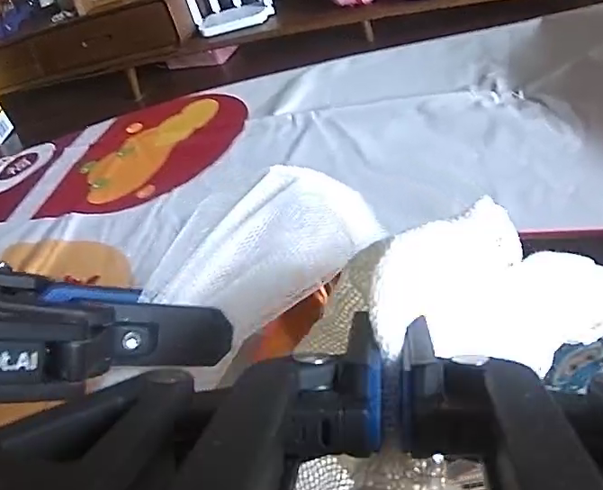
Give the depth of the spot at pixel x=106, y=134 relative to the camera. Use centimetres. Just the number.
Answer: 76.3
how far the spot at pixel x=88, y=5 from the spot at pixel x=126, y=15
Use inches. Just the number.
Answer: 6.2
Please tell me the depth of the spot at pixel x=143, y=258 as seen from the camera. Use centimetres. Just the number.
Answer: 53.6
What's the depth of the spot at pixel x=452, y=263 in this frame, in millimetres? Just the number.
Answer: 143
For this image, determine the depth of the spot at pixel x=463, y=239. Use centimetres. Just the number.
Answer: 14.8
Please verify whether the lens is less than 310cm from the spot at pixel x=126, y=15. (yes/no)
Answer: yes
